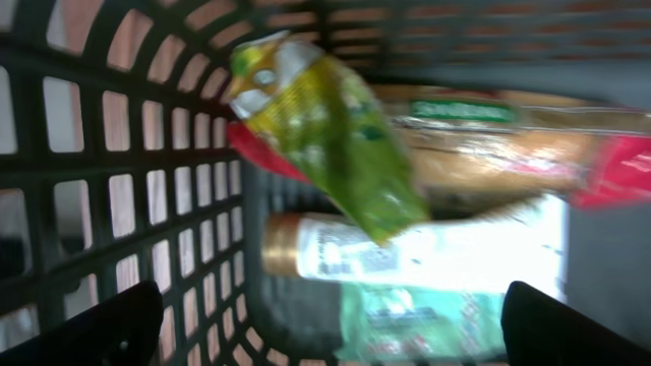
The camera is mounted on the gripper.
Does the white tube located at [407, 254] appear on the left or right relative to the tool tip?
right
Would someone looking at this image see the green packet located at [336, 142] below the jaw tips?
no
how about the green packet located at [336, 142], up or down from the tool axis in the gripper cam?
up
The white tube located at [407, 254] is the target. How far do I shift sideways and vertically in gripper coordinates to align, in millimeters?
right 57 millimetres and down 75 millimetres
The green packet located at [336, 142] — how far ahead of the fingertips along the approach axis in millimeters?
100 millimetres
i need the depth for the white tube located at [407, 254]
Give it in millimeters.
232 millimetres
